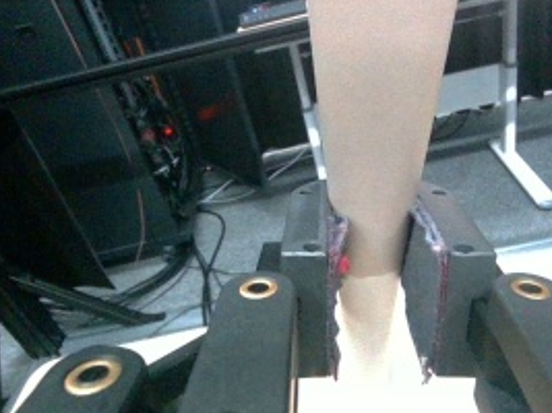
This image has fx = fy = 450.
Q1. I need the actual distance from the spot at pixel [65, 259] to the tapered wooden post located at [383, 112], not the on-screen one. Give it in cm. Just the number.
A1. 152.8

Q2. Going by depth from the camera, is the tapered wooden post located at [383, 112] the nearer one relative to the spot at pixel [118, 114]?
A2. Yes.

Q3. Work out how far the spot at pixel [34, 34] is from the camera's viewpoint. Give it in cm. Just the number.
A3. 122.5

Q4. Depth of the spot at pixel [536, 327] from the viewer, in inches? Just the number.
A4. 2.4

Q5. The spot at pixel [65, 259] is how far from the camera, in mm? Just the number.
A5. 1442

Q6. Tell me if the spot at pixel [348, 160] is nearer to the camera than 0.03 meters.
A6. No.

